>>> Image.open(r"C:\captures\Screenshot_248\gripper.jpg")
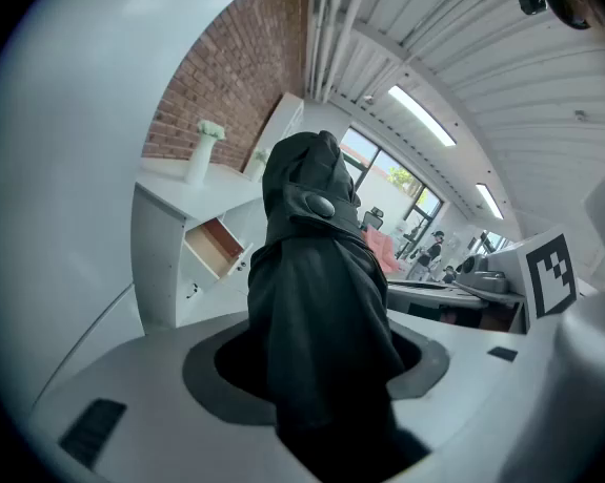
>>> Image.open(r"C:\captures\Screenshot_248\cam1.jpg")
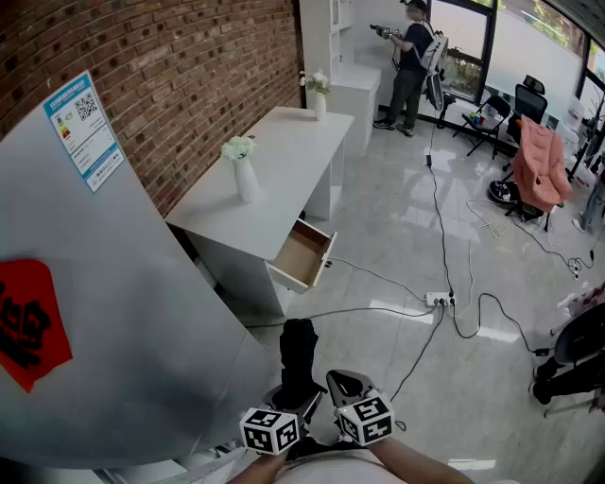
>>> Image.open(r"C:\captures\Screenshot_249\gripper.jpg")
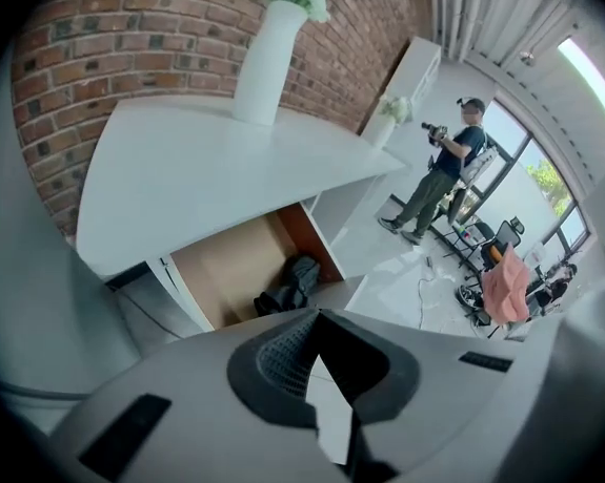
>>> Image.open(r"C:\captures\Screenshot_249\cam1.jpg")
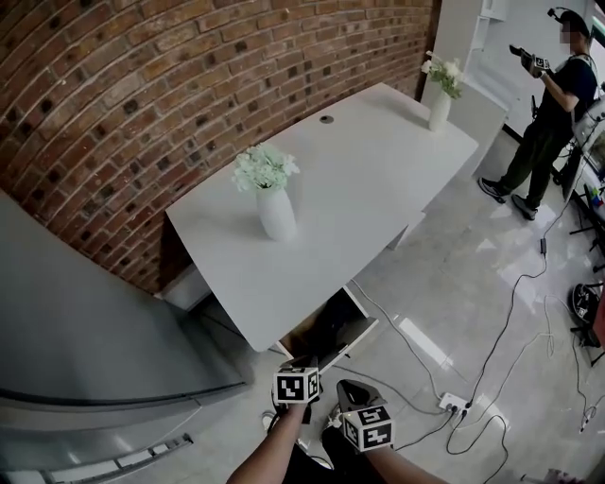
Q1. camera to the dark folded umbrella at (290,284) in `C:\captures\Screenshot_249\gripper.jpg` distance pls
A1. The dark folded umbrella at (290,284) in `C:\captures\Screenshot_249\gripper.jpg` sits about 0.308 metres away.

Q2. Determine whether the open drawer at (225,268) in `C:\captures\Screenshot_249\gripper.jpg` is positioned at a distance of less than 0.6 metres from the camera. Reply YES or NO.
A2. YES

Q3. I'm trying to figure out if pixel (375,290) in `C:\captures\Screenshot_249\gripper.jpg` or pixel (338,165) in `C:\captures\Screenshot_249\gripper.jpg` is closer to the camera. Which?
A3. Pixel (338,165) in `C:\captures\Screenshot_249\gripper.jpg` is closest.

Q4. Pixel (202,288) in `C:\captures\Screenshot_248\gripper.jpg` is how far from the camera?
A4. Depth: 0.608 metres.

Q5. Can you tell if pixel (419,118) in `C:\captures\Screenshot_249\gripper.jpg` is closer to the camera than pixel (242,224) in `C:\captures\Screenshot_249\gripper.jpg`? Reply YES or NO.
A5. NO

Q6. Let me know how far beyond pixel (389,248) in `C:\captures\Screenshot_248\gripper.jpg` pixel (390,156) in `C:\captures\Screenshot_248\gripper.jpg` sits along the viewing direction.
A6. Approximately 0.547 metres.

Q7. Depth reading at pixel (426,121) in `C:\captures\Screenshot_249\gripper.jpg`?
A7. Depth: 1.598 metres.

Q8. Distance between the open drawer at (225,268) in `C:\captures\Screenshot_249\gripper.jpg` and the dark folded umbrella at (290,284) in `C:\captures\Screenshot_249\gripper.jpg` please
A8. About 0.138 metres apart.

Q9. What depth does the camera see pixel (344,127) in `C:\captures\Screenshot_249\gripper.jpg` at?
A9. I'd estimate 1.178 metres.

